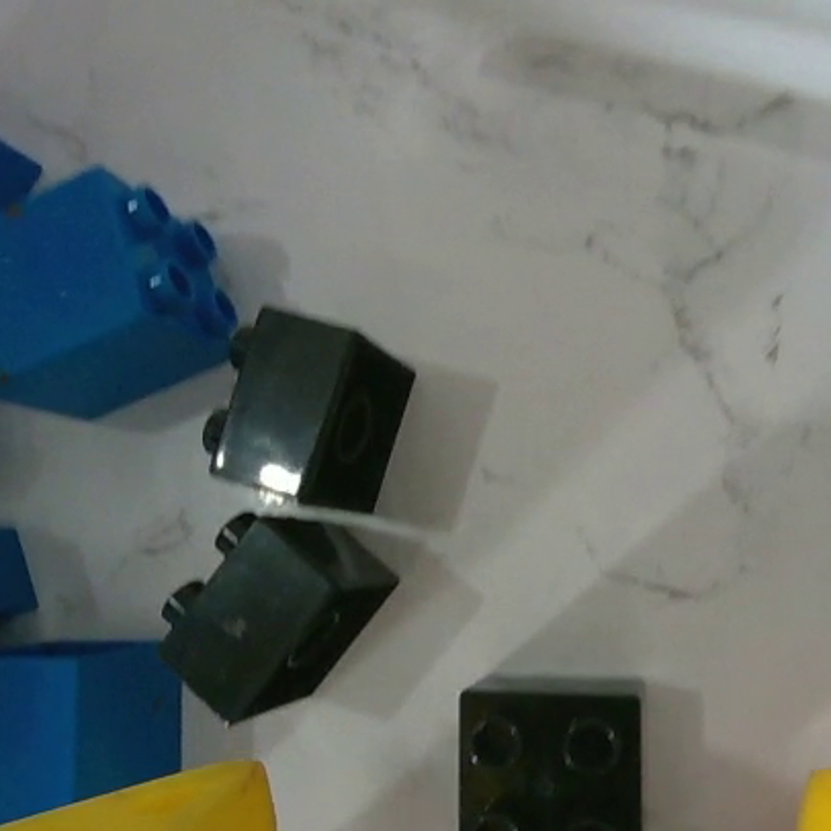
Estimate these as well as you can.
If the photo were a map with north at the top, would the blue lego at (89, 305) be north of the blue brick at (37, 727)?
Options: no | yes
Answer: yes
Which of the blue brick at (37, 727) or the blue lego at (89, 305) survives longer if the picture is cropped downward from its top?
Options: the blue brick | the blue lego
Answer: the blue brick
